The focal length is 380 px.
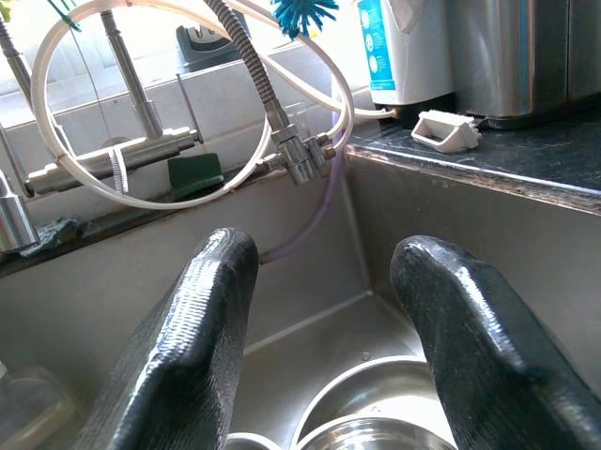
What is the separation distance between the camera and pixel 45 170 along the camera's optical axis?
1.276ft

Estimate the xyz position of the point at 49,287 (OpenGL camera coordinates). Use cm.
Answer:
(-27.8, -6.6, -40.7)

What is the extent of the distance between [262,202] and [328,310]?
19.2 centimetres

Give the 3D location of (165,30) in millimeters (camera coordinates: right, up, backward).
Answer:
(-174, 248, -469)

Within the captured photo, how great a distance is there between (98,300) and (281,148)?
0.934 ft

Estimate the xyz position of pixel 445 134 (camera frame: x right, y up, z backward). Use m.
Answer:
(0.130, 0.085, -0.343)

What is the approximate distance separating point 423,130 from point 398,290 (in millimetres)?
307

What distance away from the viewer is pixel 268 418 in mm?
420

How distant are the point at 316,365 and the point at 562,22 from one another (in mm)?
426

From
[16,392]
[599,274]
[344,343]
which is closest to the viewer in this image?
[599,274]

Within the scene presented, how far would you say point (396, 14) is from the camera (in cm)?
36.7

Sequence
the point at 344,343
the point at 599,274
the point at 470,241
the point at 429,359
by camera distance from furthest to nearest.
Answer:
the point at 344,343 → the point at 470,241 → the point at 599,274 → the point at 429,359

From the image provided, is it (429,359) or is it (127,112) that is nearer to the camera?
(429,359)

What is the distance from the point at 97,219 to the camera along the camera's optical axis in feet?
1.430

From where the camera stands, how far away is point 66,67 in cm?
41.6

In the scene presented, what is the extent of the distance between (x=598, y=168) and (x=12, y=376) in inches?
20.51

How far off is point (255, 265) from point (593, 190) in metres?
0.207

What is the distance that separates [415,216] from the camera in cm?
36.9

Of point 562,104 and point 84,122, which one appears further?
point 84,122

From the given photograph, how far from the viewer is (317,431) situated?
0.318 meters

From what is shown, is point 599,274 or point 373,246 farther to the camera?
point 373,246

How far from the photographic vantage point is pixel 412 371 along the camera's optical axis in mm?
382

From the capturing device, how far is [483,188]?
273 millimetres
